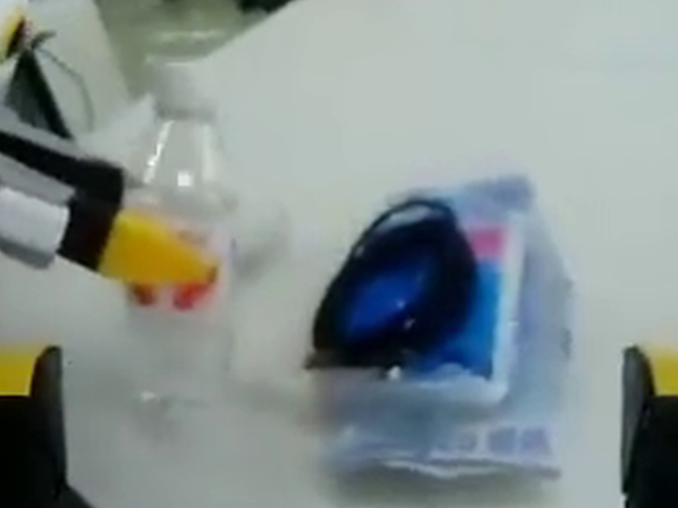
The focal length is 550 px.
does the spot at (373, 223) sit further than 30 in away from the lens no
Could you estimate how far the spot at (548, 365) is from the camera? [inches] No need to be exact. 11 in
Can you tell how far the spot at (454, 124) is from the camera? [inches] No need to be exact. 19 in
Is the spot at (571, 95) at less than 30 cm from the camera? no
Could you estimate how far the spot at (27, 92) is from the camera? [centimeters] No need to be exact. 81 cm
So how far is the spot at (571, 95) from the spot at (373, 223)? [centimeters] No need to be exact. 25 cm
